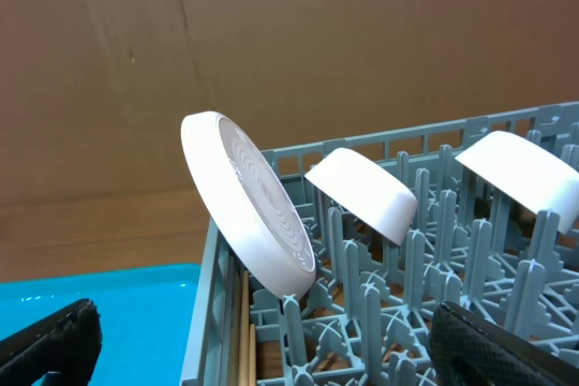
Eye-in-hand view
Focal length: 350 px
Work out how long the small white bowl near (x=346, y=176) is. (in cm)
10.0 cm.
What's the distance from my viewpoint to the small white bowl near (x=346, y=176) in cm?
Maybe 31.5 cm.
